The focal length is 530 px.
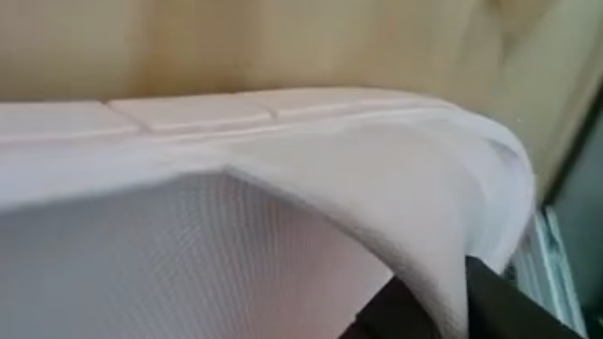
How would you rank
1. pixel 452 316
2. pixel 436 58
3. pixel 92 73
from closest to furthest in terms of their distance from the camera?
pixel 452 316 < pixel 92 73 < pixel 436 58

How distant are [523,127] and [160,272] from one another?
0.16 metres

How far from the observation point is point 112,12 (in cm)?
10.4

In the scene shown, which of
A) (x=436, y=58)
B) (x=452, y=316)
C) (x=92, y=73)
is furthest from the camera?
(x=436, y=58)

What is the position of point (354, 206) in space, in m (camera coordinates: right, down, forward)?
(0.009, 0.006, 0.087)

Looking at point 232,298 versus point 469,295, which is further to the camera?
point 232,298

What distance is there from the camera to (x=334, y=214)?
0.09 meters

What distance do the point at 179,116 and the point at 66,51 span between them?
0.86 inches

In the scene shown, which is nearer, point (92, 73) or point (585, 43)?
point (92, 73)

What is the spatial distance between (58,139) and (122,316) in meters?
0.04

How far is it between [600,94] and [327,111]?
0.16 m

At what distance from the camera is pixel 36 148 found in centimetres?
9.2

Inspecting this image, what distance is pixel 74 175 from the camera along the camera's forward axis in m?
0.10

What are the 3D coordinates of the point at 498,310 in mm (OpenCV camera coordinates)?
(29, 21, 75)

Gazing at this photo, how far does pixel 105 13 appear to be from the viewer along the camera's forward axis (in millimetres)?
104

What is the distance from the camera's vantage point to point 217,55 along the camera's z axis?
12.0 cm

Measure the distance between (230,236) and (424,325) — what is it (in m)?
0.06

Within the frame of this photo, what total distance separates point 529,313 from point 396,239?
0.075 ft

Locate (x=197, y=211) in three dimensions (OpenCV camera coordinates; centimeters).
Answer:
(-2.0, 0.9, 11.3)

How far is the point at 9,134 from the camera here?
0.303ft

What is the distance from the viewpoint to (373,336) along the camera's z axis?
2.73 inches

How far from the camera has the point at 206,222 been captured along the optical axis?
0.12 meters

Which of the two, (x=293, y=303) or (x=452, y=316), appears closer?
(x=452, y=316)
